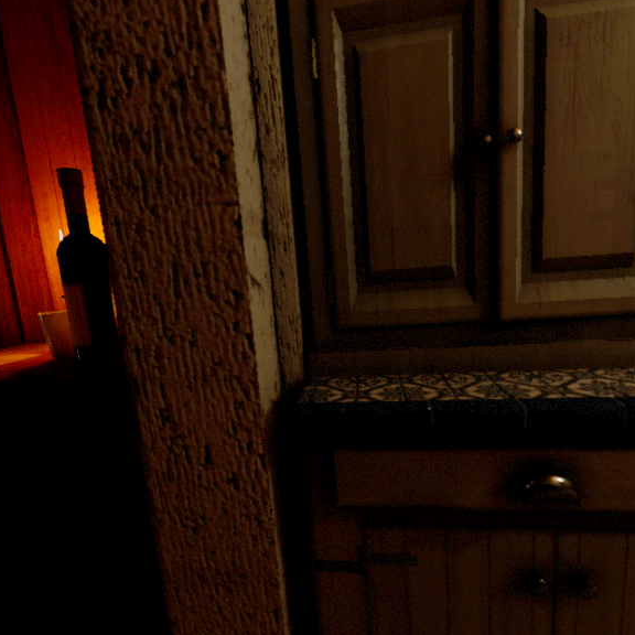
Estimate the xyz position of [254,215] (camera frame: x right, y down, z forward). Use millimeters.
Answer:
(-103, -166, 579)

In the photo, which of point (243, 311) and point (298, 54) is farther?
point (298, 54)

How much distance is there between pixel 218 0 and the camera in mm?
482

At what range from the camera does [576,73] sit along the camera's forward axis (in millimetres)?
566

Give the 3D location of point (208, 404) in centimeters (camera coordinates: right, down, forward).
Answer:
(-18, 14, 57)

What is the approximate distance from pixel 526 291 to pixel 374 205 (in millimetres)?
315

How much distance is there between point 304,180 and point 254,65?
204 mm

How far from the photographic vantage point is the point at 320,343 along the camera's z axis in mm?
712

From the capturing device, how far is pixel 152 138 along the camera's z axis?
0.52 metres

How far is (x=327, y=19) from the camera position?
62cm

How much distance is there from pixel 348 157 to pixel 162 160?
1.06 feet

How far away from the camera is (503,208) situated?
0.61m

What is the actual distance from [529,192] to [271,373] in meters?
0.55

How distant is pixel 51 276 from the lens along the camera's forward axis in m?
1.34

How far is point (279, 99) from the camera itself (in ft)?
2.07

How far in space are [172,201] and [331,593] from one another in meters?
0.71

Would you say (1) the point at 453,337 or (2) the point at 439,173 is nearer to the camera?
(2) the point at 439,173

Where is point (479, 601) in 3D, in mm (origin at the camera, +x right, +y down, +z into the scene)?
(268, 471, 577)

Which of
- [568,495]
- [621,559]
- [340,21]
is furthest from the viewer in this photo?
[340,21]

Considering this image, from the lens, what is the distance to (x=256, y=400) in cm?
56

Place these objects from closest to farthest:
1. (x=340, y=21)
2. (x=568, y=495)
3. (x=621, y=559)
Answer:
(x=568, y=495) → (x=621, y=559) → (x=340, y=21)

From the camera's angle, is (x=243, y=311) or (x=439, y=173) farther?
(x=439, y=173)

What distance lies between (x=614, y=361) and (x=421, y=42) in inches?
25.5
